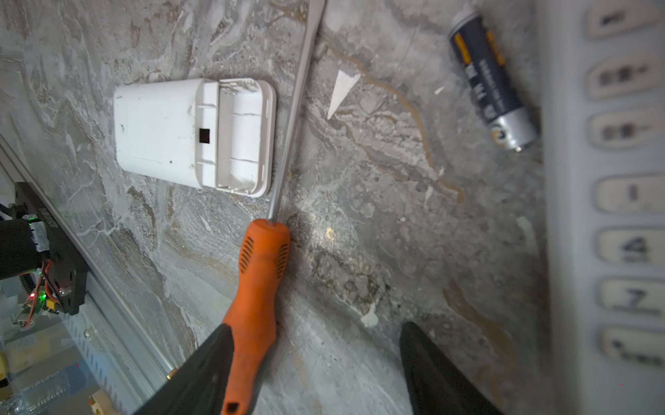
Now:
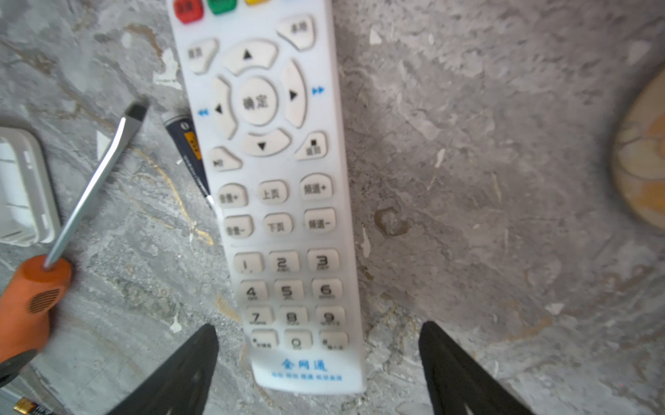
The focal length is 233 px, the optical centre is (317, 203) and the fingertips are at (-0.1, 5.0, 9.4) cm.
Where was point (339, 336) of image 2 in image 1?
out of view
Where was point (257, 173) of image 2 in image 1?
out of view
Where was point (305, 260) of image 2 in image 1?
out of view
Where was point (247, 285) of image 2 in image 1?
[626, 234]
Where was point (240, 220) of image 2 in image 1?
[641, 110]
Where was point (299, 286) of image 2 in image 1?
out of view
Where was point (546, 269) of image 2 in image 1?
out of view
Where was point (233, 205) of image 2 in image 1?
[629, 87]
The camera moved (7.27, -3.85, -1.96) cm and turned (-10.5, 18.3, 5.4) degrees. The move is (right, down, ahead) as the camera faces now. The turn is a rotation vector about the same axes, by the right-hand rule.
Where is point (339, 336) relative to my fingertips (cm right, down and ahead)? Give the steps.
Same point in image 1: out of view, so can't triangulate
Estimated depth ≈ 8.7 cm
Right of the camera ≈ 0.8 cm
Down from the camera ≈ 4.7 cm
Offset = (right, down, depth) - fingertips = (0.8, 4.7, 8.7) - (-0.1, 5.0, 9.4) = (0.9, -0.3, -0.7) cm
Between the fingers? yes
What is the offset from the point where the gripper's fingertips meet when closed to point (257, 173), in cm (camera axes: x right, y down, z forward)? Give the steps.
Same point in image 1: out of view, so can't triangulate
Estimated depth ≈ 7.7 cm
Right of the camera = (x - centre x) × depth / focal length = (257 - 317) × 7.7 / 233 = -2.0 cm
Down from the camera = (y - centre y) × depth / focal length = (173 - 203) × 7.7 / 233 = -1.0 cm
Offset = (right, down, depth) - fingertips = (-2.0, -1.0, 7.7) - (-0.1, 5.0, 9.4) = (-1.9, -6.0, -1.7) cm
Between the fingers? no
